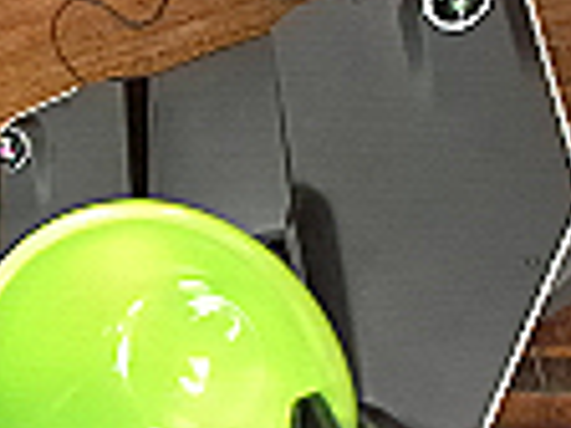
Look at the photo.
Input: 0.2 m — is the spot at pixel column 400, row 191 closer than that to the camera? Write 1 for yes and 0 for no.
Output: 0
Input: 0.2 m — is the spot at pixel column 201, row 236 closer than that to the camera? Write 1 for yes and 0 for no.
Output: 1
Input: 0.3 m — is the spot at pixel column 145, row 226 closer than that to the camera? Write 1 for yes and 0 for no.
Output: 1
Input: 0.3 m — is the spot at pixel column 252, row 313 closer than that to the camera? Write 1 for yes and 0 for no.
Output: 1
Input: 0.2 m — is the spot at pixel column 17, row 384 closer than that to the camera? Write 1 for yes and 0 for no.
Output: 1
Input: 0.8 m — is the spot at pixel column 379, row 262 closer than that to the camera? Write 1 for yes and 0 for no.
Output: 1
